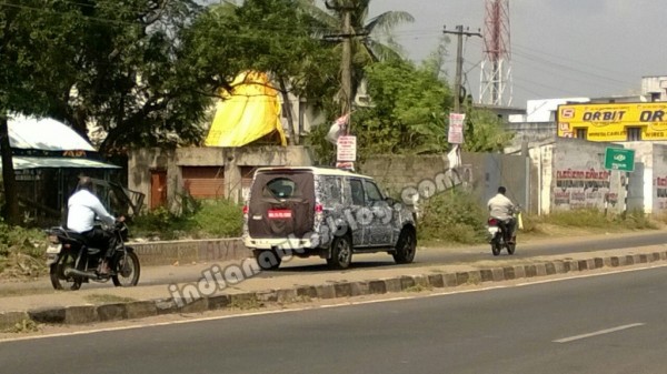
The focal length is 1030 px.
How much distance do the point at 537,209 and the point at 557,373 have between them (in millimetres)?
30426

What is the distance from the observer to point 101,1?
1088 inches

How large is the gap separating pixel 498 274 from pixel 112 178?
743 inches

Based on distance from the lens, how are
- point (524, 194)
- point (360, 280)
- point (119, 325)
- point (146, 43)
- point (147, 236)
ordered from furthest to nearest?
point (524, 194) > point (146, 43) > point (147, 236) > point (360, 280) > point (119, 325)

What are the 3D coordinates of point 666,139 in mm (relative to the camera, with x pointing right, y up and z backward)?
(21106, 3030, -65188)

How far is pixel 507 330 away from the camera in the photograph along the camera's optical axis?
12.4 meters

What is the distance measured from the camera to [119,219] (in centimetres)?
1584

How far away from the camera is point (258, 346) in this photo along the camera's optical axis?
1079 centimetres

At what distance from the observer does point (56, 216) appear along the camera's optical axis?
28.9 meters

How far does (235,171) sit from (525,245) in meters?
12.3

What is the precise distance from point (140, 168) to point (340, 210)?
21.2 metres

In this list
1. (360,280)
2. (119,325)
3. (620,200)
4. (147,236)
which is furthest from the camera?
(620,200)

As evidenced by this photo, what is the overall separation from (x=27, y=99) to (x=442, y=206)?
42.0 feet

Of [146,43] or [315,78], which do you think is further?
[315,78]

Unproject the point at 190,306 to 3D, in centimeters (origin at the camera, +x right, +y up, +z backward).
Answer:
(-187, -157, -1348)

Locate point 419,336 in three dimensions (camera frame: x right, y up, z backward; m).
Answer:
(0.99, -1.72, -11.77)

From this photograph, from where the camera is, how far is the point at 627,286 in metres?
18.4

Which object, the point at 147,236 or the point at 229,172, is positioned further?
the point at 229,172

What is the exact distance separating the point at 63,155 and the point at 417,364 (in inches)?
892

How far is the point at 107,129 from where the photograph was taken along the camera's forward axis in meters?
34.6

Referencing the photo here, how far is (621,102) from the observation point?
70.2 meters

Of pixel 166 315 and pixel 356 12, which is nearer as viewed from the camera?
pixel 166 315

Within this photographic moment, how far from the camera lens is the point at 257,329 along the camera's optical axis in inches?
480
